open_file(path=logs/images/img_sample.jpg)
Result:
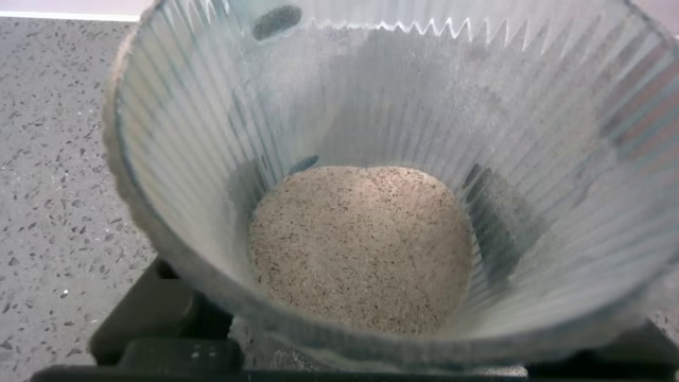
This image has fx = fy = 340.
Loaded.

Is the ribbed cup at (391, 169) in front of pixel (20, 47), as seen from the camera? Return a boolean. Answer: true
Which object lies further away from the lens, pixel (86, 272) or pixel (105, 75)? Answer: pixel (105, 75)
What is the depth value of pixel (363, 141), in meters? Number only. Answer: 0.160
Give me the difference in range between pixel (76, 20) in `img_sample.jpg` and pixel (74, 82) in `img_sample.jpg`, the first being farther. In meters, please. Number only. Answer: 0.034
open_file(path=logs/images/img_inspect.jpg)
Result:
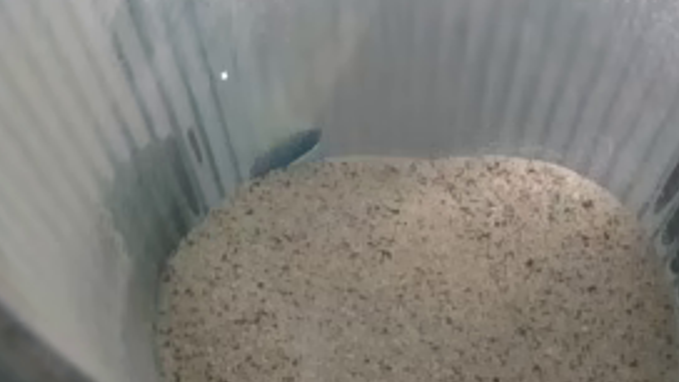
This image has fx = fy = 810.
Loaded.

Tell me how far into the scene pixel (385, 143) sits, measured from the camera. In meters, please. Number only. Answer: 0.173
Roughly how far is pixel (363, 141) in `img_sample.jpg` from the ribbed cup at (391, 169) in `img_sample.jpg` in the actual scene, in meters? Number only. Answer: 0.020
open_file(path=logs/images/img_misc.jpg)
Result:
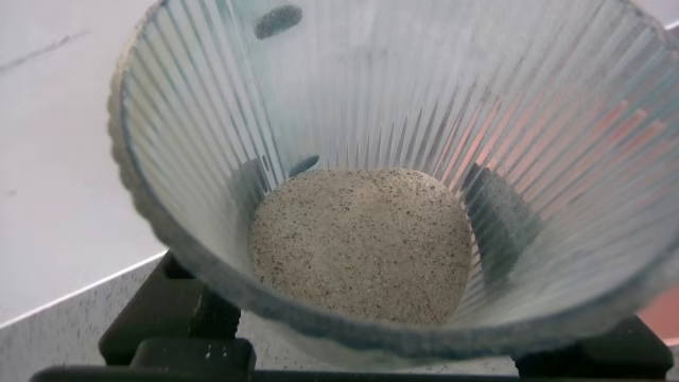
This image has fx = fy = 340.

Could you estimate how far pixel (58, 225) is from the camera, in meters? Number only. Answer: 0.296
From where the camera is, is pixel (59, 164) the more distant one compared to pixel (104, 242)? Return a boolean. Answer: false
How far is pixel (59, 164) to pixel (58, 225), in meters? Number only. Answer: 0.076
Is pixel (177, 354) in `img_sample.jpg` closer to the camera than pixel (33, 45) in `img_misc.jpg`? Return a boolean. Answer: true
